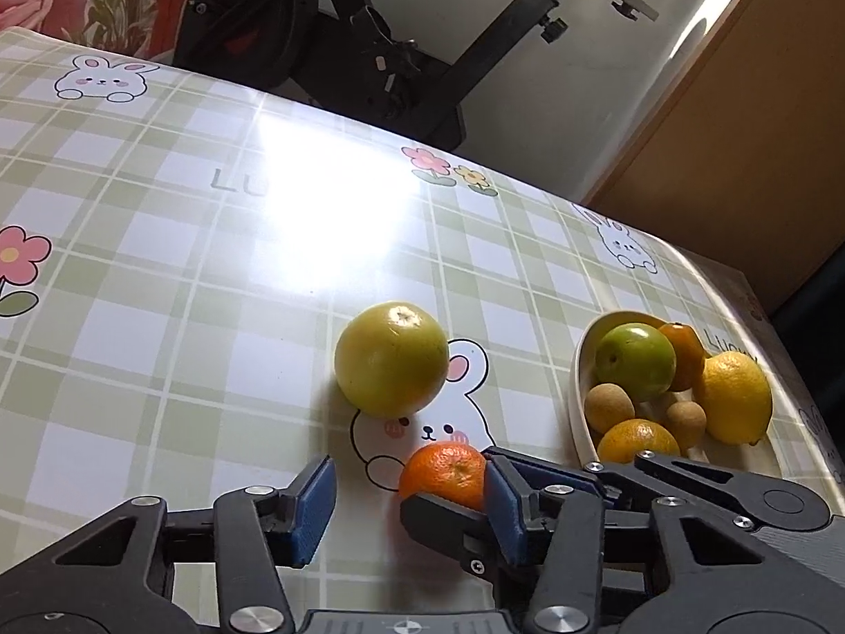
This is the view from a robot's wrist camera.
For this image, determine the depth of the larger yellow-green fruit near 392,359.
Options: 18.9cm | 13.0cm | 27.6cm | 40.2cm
18.9cm
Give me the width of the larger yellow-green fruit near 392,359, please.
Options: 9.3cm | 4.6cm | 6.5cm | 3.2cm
4.6cm
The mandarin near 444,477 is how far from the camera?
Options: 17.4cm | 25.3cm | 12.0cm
17.4cm
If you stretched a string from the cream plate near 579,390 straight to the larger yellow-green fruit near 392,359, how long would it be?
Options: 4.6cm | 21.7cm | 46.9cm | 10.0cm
10.0cm
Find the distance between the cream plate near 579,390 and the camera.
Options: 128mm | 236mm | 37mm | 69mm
236mm
